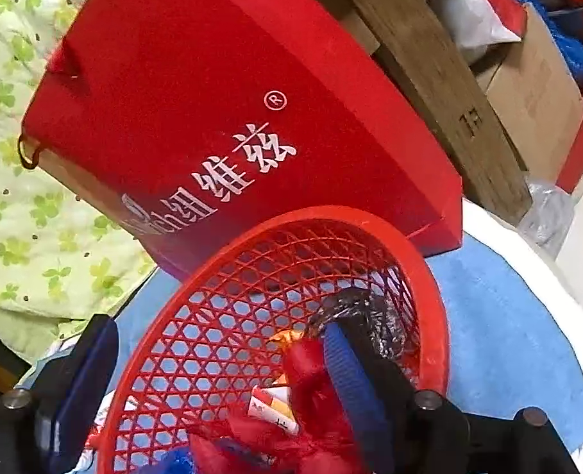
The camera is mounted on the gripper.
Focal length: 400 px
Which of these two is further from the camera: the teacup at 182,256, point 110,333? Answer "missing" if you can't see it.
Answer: missing
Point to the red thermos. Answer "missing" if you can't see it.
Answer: missing
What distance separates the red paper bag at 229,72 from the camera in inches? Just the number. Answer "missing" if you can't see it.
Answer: 8.5
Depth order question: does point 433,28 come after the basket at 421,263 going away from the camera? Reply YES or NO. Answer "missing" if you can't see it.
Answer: YES
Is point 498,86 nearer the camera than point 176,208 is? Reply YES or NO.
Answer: NO
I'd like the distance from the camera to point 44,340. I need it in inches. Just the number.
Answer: 45.3
